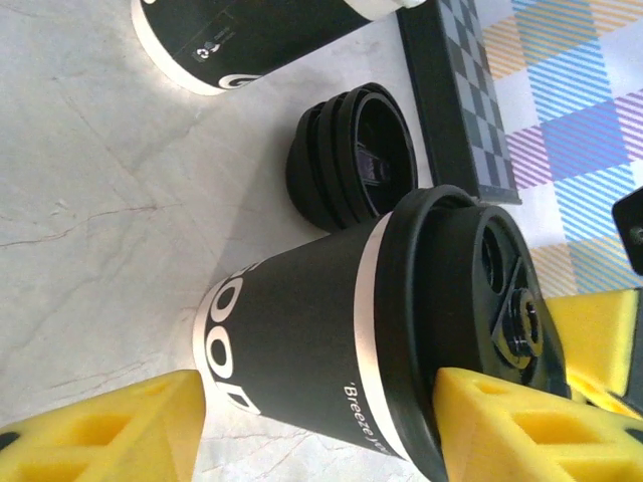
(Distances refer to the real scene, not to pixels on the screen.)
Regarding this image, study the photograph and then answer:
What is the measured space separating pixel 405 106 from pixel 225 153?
0.819 ft

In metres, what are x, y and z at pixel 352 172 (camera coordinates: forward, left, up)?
(0.198, -0.018, 0.035)

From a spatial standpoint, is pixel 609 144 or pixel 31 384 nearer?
pixel 31 384

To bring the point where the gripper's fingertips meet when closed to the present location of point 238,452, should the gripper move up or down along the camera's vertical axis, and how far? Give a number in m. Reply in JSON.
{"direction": "down", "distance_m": 0.058}

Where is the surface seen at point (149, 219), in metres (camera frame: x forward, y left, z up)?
(0.163, 0.069, 0.010)

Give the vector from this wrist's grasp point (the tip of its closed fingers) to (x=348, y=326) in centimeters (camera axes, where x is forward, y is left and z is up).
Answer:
(0.9, -0.8, 1.3)

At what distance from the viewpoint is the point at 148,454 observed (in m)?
0.065

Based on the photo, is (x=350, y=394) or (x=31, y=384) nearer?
(x=350, y=394)

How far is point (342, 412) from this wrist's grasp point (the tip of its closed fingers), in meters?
0.018

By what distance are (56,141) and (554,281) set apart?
0.605 metres

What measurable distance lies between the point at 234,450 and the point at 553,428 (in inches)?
5.56

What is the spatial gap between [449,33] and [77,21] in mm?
375

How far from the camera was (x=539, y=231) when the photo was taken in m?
0.568

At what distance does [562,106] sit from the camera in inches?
21.69

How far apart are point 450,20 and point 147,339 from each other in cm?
44.7

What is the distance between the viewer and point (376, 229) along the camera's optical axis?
4.36 inches

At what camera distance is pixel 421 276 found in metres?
0.099

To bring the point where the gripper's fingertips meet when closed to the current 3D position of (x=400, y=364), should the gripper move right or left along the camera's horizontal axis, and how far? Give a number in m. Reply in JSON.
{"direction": "right", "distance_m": 0.019}

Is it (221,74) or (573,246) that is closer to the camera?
(221,74)

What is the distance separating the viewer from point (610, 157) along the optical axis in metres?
0.515

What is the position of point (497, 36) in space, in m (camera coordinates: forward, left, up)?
(0.605, -0.282, 0.319)

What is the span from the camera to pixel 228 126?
20.7 centimetres

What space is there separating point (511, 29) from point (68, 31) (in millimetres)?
638

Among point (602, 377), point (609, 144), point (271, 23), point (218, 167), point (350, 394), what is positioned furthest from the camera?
point (609, 144)

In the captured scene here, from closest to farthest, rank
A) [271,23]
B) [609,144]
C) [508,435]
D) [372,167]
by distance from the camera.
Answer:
1. [508,435]
2. [271,23]
3. [372,167]
4. [609,144]

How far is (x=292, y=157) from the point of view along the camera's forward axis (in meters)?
0.221

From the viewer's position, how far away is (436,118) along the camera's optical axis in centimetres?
40.2
